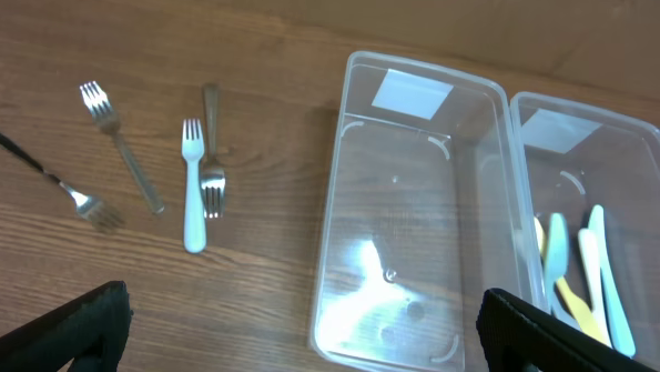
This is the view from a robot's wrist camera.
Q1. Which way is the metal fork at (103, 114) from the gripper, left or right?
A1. left

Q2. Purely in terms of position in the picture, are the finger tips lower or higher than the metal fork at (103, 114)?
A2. lower

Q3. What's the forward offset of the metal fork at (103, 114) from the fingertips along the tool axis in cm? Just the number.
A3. 34.4

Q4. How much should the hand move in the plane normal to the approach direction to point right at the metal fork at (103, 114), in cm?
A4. 24.3 to the left, then 5.4 down

